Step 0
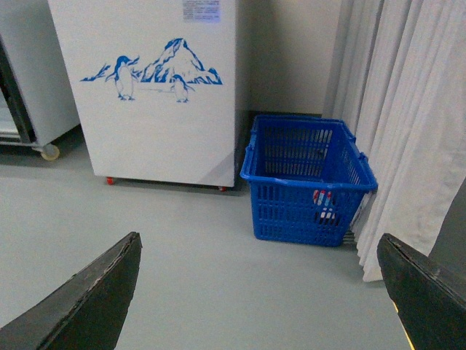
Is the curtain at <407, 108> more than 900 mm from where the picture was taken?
No
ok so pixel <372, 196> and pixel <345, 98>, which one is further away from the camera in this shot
Pixel <345, 98>
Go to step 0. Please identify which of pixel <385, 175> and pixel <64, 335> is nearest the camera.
Pixel <64, 335>
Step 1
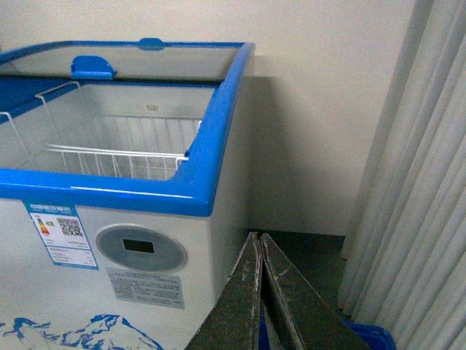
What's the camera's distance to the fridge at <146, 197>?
Roughly 305 mm
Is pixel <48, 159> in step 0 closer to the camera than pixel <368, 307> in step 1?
No
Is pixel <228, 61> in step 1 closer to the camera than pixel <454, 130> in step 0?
No
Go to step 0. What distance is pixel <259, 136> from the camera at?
Roughly 980 mm
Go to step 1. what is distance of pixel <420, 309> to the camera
Roughly 594 mm
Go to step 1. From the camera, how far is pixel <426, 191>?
Roughly 574 mm
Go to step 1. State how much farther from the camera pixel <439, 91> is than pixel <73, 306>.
Roughly 117 mm
